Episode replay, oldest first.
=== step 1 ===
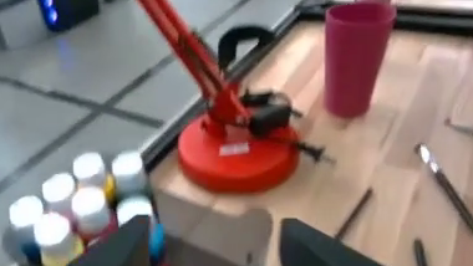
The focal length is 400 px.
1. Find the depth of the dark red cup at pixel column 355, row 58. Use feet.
The camera is 1.7 ft from the dark red cup at pixel column 355, row 58.
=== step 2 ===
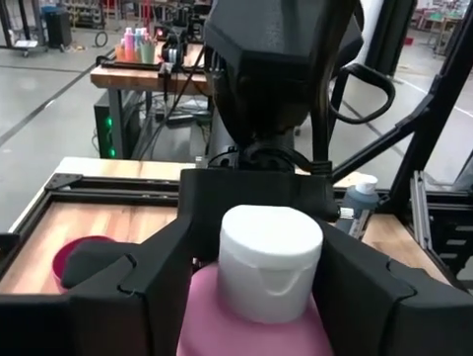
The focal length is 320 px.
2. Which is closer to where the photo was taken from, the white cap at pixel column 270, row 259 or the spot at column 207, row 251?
Pretty sure it's the white cap at pixel column 270, row 259.
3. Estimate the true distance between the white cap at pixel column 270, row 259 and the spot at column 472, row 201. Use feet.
2.8 ft or so.
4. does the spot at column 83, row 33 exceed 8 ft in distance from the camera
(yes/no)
Yes
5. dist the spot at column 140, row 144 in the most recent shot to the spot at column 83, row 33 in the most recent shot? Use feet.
I get 14.5 ft.
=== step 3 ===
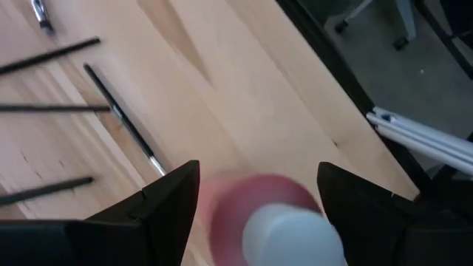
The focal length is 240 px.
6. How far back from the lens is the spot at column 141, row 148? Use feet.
The spot at column 141, row 148 sits about 0.7 ft away.
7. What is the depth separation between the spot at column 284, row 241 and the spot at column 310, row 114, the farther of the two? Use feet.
It's 0.6 ft farther away.
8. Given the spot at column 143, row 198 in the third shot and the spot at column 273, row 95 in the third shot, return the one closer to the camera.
The spot at column 143, row 198 in the third shot.
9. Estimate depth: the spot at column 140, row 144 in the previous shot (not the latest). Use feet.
About 7.1 ft.
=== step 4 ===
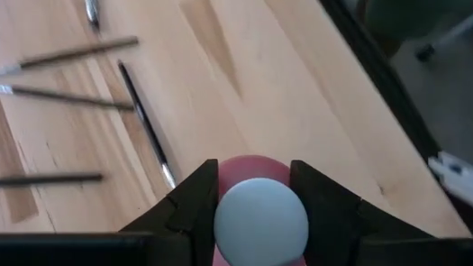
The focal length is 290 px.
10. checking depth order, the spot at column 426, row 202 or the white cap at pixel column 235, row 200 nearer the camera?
The white cap at pixel column 235, row 200 is closer.
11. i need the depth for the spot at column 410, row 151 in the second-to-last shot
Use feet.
0.9 ft, roughly.
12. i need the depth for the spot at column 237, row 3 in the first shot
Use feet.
Somewhere near 11.4 ft.
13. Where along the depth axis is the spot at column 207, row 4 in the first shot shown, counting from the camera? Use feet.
It's about 11.5 ft away.
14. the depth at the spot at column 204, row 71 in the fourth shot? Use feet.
It's roughly 0.9 ft from the lens.
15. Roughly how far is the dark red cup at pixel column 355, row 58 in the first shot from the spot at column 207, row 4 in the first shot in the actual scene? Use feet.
It comes to 10.5 ft.
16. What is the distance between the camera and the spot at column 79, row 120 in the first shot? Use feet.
It's roughly 7.1 ft from the lens.
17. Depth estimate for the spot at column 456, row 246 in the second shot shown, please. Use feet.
That's 2.5 ft.
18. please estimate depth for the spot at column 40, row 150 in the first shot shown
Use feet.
Depth: 6.3 ft.
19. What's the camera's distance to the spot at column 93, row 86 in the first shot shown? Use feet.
Depth: 8.1 ft.
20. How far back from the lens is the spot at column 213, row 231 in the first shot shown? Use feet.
1.3 ft, roughly.
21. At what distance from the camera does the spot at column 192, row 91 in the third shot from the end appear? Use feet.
Somewhere near 5.0 ft.
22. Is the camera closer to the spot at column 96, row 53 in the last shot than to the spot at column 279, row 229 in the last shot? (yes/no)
No
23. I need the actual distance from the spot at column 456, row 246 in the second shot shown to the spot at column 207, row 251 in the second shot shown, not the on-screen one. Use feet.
My estimate is 2.7 ft.
